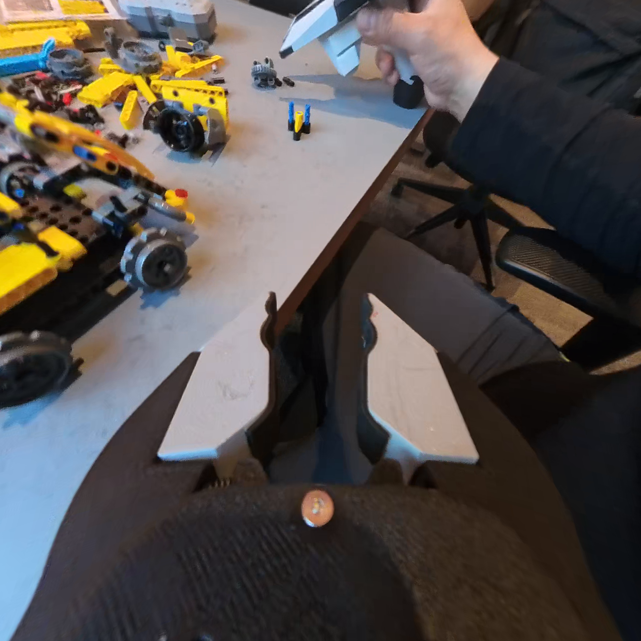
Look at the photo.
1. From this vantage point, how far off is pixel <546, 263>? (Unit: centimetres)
28.0 centimetres
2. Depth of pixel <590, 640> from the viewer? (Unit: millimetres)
39 millimetres
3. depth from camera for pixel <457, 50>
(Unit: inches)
10.1 inches
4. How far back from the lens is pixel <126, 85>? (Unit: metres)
0.280 metres
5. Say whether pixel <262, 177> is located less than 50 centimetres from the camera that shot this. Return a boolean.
true
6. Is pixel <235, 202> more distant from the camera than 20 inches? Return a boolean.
false
